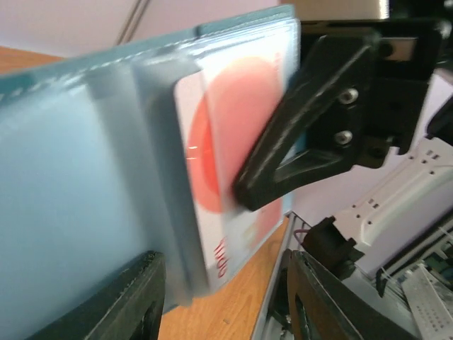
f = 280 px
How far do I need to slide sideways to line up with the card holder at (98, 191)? 3.2 centimetres to the left
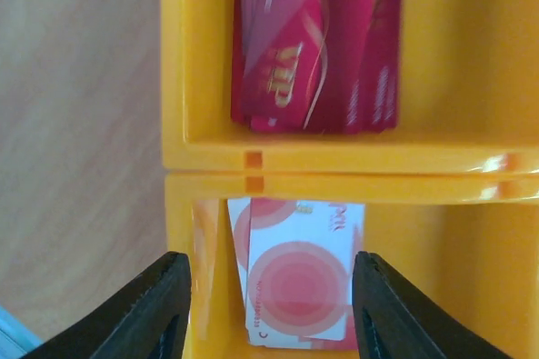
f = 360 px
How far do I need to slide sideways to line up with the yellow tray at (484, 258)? 11.7 centimetres to the right
